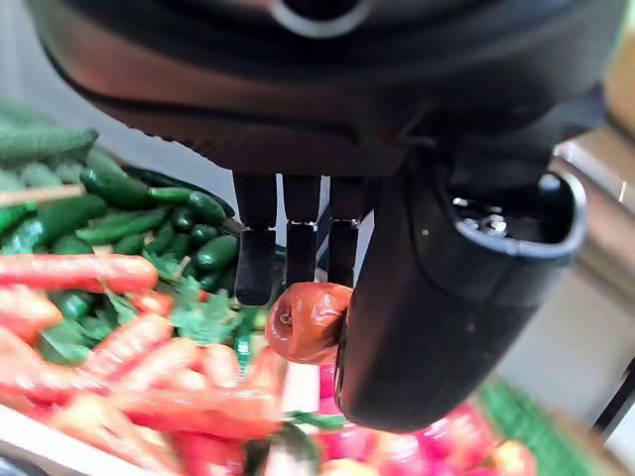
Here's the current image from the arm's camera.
Compute the depth of pixel [255, 202] in camera coordinates.

14 cm

Looking at this photo, would you say pixel [247, 48] is nearer to the camera than pixel [73, 232]?

yes

How far away does pixel [162, 409] sit from the point where this was shot?

20 cm

What distance is pixel [392, 333] from the camera at?

6 cm

How far does the camera sit from pixel [212, 337]?

34 cm

Checking: how far is pixel [255, 285] from my camera right now?

14 cm

